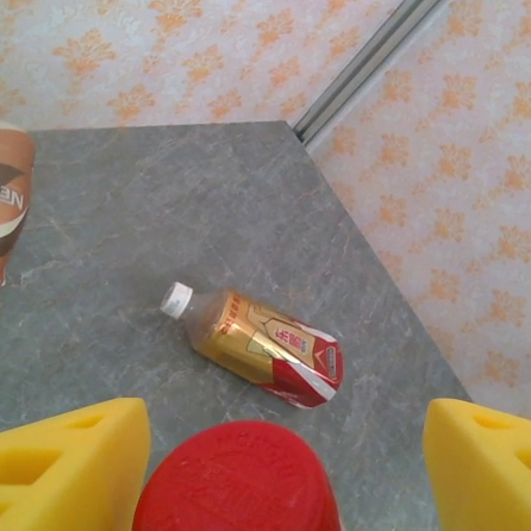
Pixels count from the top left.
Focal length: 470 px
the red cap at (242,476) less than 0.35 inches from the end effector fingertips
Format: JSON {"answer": false}
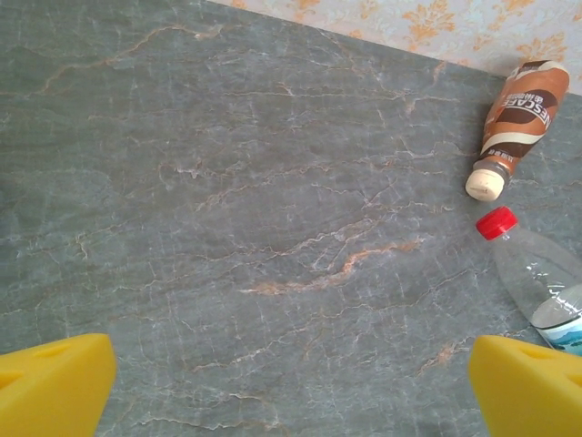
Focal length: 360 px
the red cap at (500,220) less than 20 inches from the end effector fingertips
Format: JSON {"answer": true}
